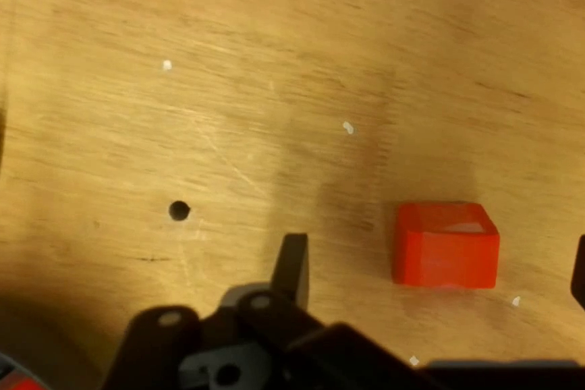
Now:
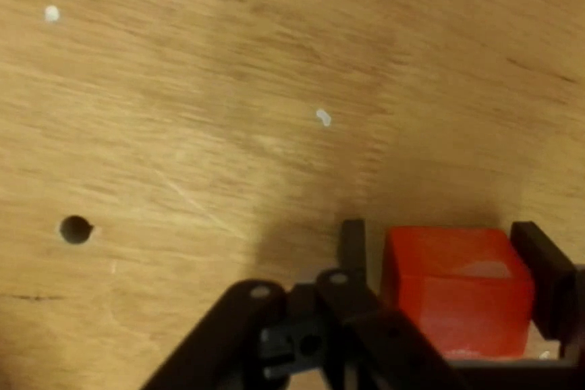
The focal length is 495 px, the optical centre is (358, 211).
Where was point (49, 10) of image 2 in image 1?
[165, 63]
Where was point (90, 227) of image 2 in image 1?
[188, 209]
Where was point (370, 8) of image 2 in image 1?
[378, 52]
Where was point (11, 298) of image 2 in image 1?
[135, 260]
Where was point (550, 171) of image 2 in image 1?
[512, 161]
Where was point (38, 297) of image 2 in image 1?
[153, 259]
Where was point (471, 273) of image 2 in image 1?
[453, 229]
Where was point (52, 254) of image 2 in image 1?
[163, 228]
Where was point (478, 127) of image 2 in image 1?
[458, 131]
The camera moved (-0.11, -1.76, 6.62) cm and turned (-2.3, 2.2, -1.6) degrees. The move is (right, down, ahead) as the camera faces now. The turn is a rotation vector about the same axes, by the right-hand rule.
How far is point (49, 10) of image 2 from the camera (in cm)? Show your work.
Match in image 1: (165, 63)
Lens distortion: small
Corrected for the turn = (165, 63) rotated by (2.3, -2.2, 1.6) degrees = (145, 33)
Shift in x = 145 − 49 = 96 px
Pixels from centre = 145 − 358 = -213 px
Depth = (focal length × move right − pixels from centre × move ahead) / shift = (495 × (-0.11) − (-213) × 6.62) / 96 = (-54.45 − (-1410.06)) / 96 = 1355.61 / 96 = 14.1 cm
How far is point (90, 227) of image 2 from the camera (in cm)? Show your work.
Match in image 1: (188, 209)
Lens distortion: small
Corrected for the turn = (188, 209) rotated by (2.3, -2.2, 1.6) degrees = (167, 184)
Shift in x = 167 − 90 = 77 px
Pixels from centre = 167 − 358 = -191 px
Depth = (focal length × move right − pixels from centre × move ahead) / shift = (495 × (-0.11) − (-191) × 6.62) / 77 = (-54.45 − (-1264.42)) / 77 = 1209.97 / 77 = 15.7 cm
